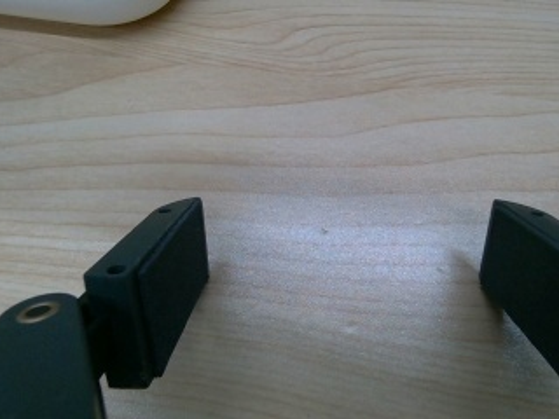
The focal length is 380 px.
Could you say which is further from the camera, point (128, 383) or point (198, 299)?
point (198, 299)

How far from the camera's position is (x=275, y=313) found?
0.326 ft

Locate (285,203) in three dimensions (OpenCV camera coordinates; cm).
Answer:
(0.2, -0.2, 11.4)

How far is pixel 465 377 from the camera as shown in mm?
89

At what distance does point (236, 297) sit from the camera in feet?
0.335

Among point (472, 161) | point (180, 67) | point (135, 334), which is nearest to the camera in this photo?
point (135, 334)

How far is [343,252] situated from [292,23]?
99 mm

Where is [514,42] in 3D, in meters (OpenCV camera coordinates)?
(0.092, -0.065, 0.140)

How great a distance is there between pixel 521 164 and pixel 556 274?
6.4 centimetres

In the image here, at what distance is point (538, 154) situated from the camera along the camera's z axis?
4.58 inches

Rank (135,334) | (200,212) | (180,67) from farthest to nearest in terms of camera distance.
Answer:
(180,67)
(200,212)
(135,334)

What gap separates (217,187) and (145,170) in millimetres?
24

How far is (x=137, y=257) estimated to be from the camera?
0.067 metres

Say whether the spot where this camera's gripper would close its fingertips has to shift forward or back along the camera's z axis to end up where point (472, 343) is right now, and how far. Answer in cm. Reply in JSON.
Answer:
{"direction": "back", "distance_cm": 1.9}

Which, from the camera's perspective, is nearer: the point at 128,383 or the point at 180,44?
the point at 128,383

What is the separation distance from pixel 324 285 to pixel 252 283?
0.019 m

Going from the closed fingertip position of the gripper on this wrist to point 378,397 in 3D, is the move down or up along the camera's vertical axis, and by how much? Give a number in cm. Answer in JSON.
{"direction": "down", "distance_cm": 3.6}

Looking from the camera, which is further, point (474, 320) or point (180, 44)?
point (180, 44)

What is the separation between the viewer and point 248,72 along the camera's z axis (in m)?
0.140

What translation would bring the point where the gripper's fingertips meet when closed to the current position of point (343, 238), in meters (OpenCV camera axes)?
(-0.001, 0.000, -0.003)

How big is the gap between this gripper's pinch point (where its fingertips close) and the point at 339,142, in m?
0.033

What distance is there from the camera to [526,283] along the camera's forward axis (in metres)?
0.072

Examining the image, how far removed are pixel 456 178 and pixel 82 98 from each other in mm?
130

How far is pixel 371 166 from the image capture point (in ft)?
0.386

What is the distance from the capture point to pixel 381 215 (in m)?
0.110

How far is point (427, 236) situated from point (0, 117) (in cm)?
14.6

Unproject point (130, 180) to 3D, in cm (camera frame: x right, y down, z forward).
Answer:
(-4.6, -0.9, 12.1)
